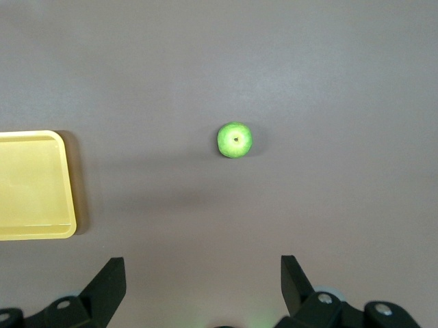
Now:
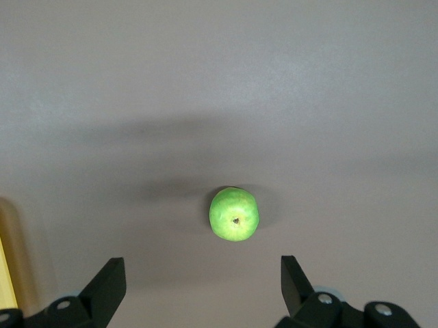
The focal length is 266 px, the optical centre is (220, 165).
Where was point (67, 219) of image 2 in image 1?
[113, 147]
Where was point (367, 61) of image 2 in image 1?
[327, 32]
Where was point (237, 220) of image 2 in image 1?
[237, 139]
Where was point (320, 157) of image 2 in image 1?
[296, 101]
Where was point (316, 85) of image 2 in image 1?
[292, 49]
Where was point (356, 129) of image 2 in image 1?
[321, 80]
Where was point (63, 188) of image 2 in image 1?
[112, 124]
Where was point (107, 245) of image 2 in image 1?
[142, 168]
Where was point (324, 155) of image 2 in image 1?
[299, 99]
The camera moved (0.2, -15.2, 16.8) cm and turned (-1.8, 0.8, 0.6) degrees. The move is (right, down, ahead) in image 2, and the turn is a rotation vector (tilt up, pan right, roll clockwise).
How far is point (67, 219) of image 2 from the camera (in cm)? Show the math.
Match in image 1: (113, 147)
Lens distortion: small
With the camera's turn undone = (113, 147) rotated by (1.8, -0.8, -0.6) degrees = (108, 140)
Disparity in y = 140 - 219 = -79 px
Pixels from centre = 140 - 165 = -25 px
Depth = (focal length * move down - pixels from centre * move ahead) / disparity = (266 * (-15.2) - (-25) * 16.8) / (-79) = (-4043.2 - (-420)) / (-79) = -3623.2 / (-79) = 45.9 cm
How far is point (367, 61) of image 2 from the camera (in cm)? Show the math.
Match in image 1: (327, 32)
Lens distortion: small
With the camera's turn undone = (327, 32) rotated by (1.8, -0.8, -0.6) degrees = (323, 21)
Disparity in x = 323 - 367 = -44 px
Pixels from centre = 323 - 220 = 103 px
Depth = (focal length * move right - pixels from centre * move ahead) / disparity = (266 * 0.2 - 103 * 16.8) / (-44) = (53.2 - 1730.4) / (-44) = -1677.2 / (-44) = 38.1 cm
